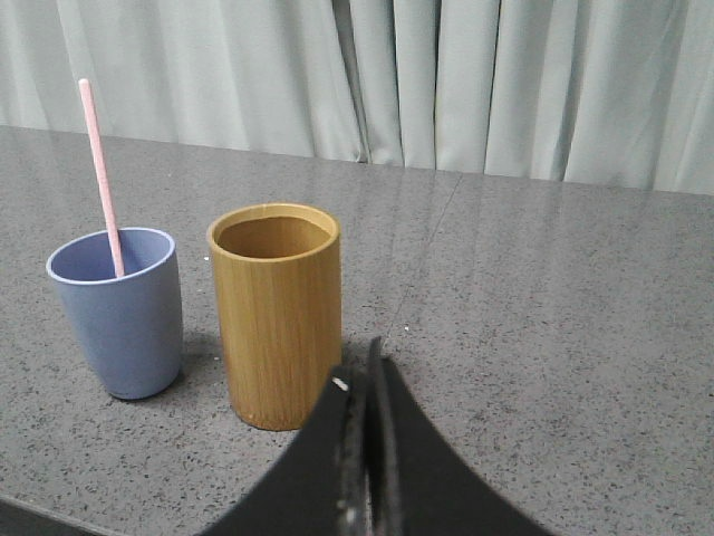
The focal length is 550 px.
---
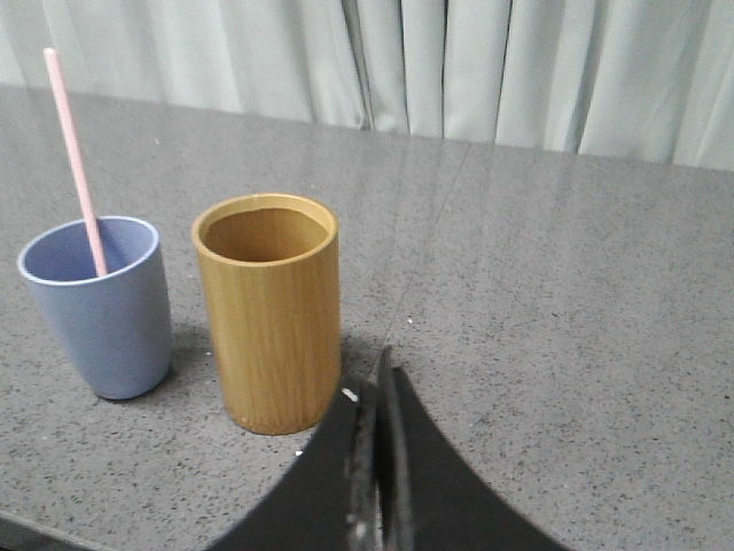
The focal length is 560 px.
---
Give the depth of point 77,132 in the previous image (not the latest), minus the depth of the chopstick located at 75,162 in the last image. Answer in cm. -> 64.5 cm.
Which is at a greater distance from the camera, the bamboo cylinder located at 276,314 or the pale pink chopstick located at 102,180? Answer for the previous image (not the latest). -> The pale pink chopstick.
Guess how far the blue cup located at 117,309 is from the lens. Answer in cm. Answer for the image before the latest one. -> Around 34.6 cm.
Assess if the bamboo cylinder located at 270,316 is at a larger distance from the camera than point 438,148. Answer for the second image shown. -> No.
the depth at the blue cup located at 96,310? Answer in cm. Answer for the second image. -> Around 32.8 cm.
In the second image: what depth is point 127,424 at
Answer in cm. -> Around 36.7 cm.
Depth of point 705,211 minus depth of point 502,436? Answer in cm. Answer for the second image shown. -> Around 25.6 cm.
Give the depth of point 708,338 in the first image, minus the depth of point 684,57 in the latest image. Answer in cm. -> -21.3 cm.
